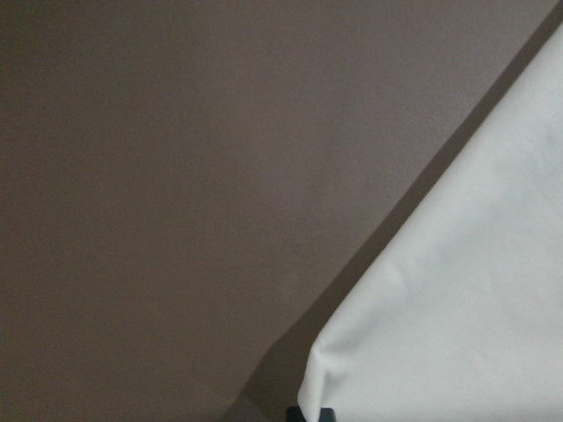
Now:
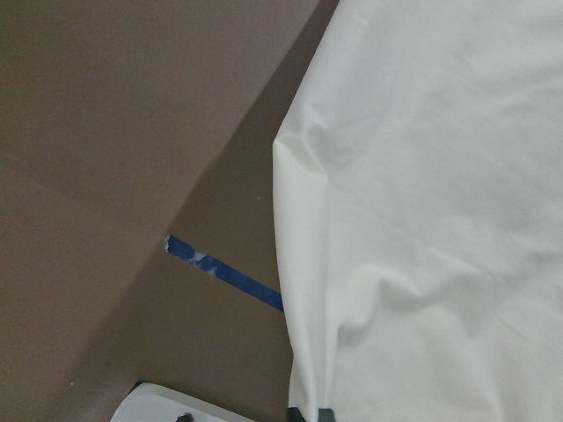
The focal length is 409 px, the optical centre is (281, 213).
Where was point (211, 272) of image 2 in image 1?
out of view
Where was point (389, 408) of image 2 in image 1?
out of view
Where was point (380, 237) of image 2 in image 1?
out of view
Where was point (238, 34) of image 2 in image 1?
[285, 224]
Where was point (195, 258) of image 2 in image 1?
out of view
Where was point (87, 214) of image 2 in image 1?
out of view
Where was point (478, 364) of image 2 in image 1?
out of view
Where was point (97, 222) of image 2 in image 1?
out of view
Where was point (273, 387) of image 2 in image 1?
out of view
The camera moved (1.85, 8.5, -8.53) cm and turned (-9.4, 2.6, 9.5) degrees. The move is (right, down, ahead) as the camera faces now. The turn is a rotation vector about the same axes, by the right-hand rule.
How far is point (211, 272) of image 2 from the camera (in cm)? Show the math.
Same point in image 1: out of view, so can't triangulate
Depth: about 25.6 cm
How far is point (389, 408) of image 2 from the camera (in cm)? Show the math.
Same point in image 1: out of view, so can't triangulate
Depth: about 28.7 cm
